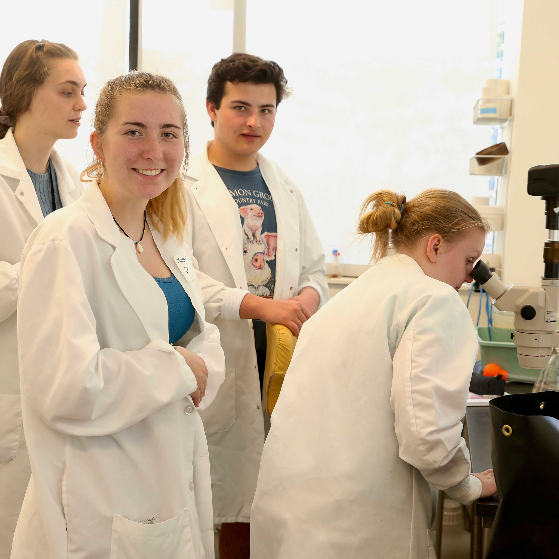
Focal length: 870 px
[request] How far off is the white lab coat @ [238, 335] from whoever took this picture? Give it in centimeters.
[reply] Around 212.9 cm.
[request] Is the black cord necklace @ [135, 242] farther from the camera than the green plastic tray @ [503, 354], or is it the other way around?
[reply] The green plastic tray.
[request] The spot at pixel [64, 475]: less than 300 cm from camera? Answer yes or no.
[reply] Yes.
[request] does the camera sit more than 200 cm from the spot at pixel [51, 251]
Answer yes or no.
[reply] No.
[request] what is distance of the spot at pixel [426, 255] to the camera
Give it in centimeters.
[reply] Around 173.8 cm.
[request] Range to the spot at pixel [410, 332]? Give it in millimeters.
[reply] Around 1568 mm.
